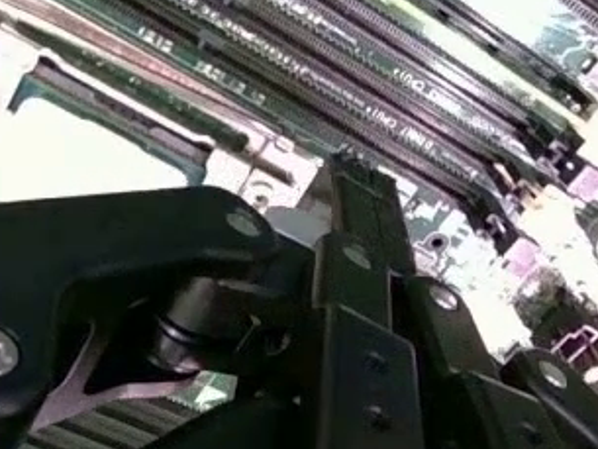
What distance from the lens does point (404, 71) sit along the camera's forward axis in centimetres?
16.5

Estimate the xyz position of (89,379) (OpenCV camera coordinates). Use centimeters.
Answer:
(-2.8, 2.0, 10.1)

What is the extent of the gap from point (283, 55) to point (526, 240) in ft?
0.211

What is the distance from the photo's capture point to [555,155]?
0.533ft

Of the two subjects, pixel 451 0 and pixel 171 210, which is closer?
pixel 171 210

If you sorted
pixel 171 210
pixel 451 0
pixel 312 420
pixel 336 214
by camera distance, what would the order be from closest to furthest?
pixel 312 420 → pixel 171 210 → pixel 336 214 → pixel 451 0

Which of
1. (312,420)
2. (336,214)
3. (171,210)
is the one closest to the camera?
(312,420)

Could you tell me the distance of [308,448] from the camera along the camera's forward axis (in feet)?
0.258

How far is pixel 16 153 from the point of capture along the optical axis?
6.37 inches

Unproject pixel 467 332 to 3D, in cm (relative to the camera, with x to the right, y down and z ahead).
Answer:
(2.6, 1.7, 12.2)

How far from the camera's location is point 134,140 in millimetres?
163

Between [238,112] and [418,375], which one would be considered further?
[238,112]

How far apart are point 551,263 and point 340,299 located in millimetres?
102

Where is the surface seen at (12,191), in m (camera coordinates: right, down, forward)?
(-0.062, -0.007, 0.166)

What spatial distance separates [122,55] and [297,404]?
0.094m

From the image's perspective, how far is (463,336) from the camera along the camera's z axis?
0.121 m

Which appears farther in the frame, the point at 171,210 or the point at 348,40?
the point at 348,40

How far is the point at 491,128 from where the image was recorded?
0.171 metres

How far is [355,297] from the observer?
11.1cm

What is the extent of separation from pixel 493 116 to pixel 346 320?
0.280ft

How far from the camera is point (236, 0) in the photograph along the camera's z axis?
0.154m

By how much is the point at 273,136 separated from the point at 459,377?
81mm

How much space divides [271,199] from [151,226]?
0.070m
